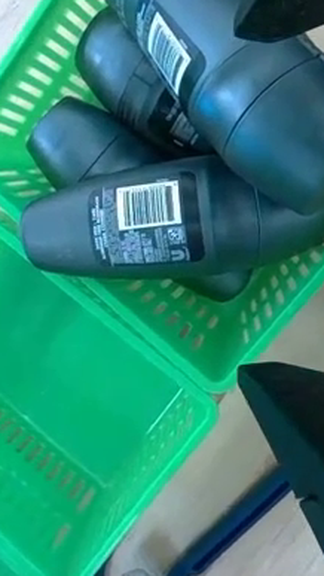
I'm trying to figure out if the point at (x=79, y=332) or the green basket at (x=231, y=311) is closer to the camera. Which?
The nearer one is the green basket at (x=231, y=311).
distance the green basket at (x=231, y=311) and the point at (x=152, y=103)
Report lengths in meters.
Straight line: 0.098 meters.
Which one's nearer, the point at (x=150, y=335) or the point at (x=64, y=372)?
I'd say the point at (x=150, y=335).
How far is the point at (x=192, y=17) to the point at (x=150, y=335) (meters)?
Roughly 0.112 meters in a straight line.
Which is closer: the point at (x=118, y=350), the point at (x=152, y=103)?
The point at (x=152, y=103) is closer.
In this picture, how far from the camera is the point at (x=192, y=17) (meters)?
Close to 0.137 meters.
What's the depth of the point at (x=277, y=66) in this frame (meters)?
Estimated at 0.127 meters.
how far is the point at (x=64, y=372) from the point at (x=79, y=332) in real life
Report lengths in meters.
Somewhere around 0.024 meters.
